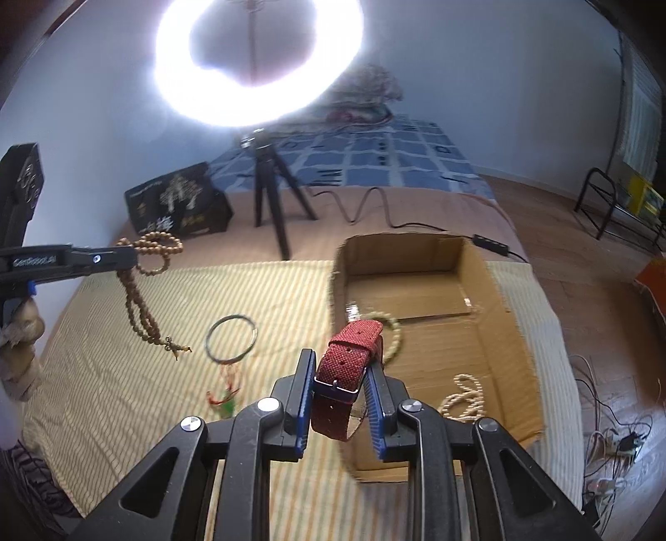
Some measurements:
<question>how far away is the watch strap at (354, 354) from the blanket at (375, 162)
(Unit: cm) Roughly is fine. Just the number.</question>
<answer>72</answer>
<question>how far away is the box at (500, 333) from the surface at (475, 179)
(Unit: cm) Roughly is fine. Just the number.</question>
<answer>56</answer>
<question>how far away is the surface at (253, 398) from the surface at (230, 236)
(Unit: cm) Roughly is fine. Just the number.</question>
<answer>32</answer>
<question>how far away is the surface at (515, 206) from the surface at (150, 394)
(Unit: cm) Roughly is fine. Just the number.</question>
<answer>162</answer>
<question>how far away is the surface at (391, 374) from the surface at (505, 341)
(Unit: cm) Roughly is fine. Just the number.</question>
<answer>13</answer>
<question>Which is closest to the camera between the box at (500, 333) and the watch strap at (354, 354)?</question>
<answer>watch strap</answer>
